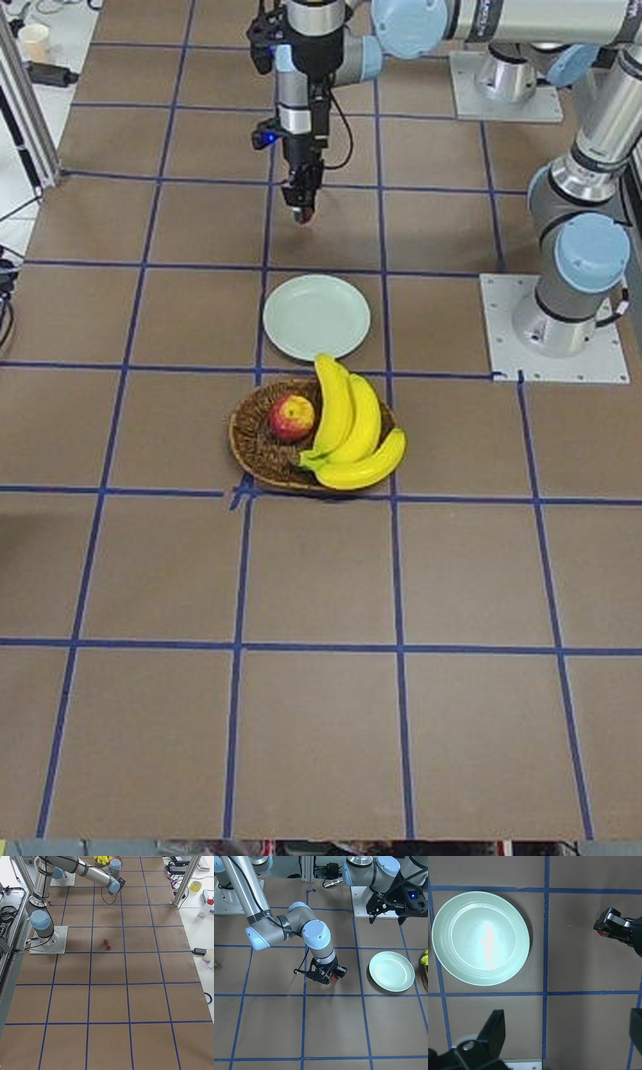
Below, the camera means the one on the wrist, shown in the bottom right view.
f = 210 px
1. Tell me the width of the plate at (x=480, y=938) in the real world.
About 19.7 cm.
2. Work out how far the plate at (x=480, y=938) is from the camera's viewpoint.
44.7 cm from the camera.
